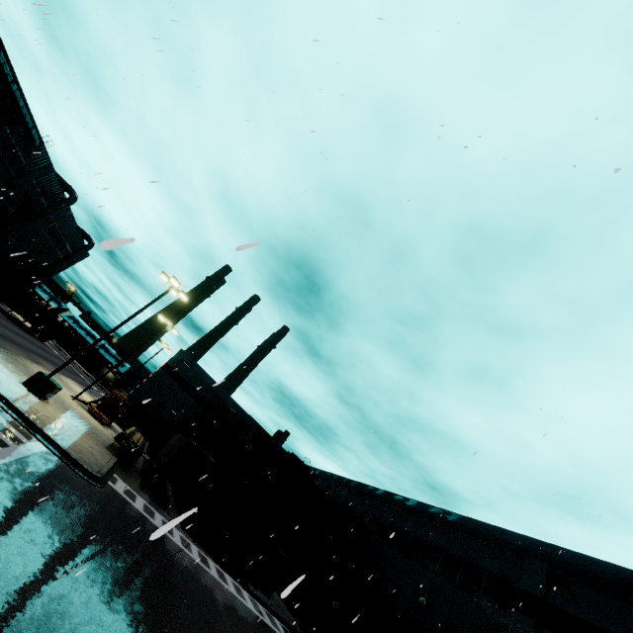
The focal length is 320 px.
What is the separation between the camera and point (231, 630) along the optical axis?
1240 cm

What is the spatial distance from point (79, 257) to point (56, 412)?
5087cm

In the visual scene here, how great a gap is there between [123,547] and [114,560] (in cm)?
146

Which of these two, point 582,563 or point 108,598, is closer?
point 108,598

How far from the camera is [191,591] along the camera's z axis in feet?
40.8

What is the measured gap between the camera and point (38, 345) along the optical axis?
44500mm

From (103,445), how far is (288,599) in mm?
19658

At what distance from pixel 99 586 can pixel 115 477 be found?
11.8 metres

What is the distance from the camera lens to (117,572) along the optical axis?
9.21 meters

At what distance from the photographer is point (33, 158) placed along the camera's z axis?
35562 millimetres

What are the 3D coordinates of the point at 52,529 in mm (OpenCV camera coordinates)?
(-7020, 5677, 8430)

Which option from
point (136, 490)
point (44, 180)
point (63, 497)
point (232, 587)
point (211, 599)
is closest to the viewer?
point (63, 497)

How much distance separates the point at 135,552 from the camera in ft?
37.6

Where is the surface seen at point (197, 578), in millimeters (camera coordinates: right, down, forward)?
(-5428, 11914, 14414)

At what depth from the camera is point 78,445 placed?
52.8ft

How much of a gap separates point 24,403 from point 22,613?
41.9 ft

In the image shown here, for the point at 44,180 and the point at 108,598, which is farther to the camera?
the point at 44,180

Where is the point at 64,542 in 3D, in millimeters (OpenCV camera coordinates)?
(-6655, 5975, 8367)

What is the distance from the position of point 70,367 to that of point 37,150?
38021 millimetres

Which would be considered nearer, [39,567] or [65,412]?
[39,567]

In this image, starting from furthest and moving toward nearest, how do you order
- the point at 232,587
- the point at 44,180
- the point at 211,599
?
1. the point at 44,180
2. the point at 232,587
3. the point at 211,599

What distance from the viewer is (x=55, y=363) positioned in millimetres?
43312

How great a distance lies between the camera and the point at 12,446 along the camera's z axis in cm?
1074
